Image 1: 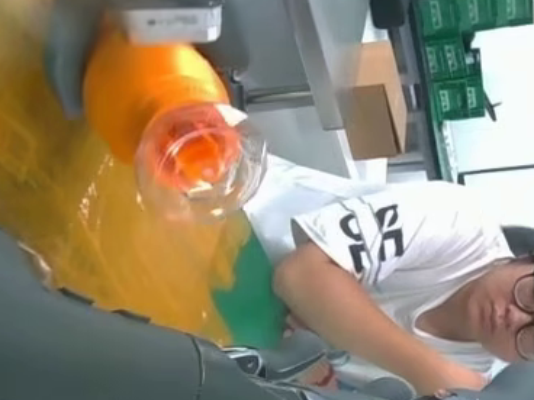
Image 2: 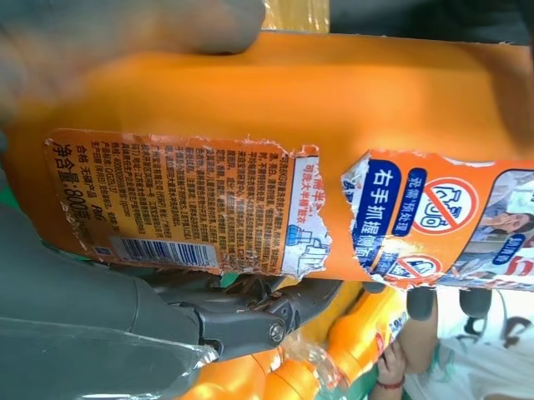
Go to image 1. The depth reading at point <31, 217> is 18.6 inches.
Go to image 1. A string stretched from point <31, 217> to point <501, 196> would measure 179.6 inches.
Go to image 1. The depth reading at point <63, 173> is 19.9 inches.
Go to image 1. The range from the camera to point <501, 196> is 180.7 inches.
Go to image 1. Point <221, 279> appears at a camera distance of 29.7 inches.
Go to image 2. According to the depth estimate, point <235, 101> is 3.6 inches from the camera.
